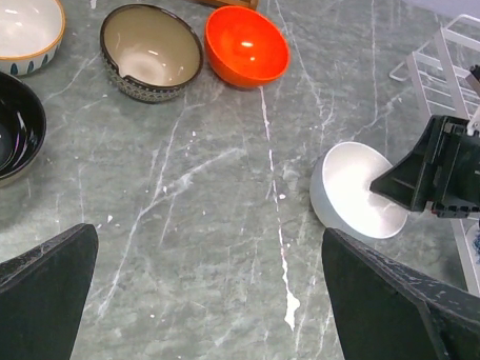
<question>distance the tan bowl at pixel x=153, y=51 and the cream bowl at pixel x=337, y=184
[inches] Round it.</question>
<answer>That's roughly 11 in.</answer>
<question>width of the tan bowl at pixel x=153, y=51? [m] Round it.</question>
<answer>About 0.11 m.</answer>
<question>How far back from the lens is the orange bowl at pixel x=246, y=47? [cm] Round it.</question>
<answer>54 cm or so.</answer>
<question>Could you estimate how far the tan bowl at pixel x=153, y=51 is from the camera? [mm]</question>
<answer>481 mm from the camera.</answer>
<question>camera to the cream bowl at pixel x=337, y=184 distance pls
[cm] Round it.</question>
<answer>Maybe 49 cm.</answer>
